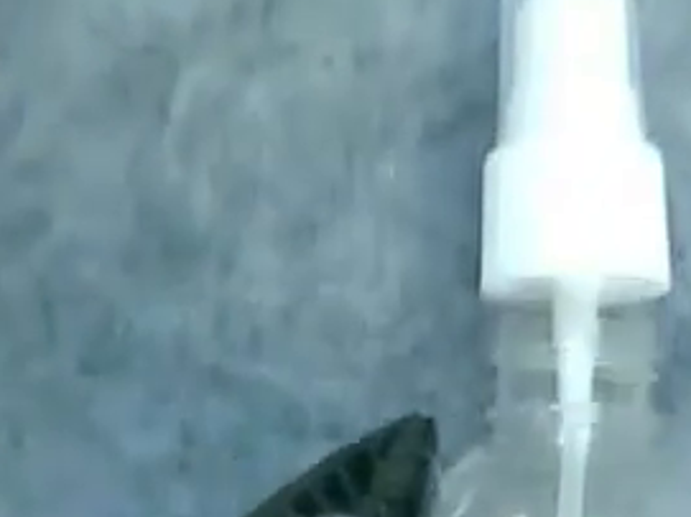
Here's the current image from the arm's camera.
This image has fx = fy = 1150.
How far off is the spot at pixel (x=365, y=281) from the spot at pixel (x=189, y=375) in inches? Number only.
1.0

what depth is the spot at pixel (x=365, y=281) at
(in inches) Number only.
6.0

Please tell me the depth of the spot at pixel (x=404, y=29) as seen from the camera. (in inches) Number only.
6.1

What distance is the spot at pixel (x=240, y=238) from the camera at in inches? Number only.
6.1

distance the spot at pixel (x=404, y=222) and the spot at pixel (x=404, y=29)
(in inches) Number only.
1.0

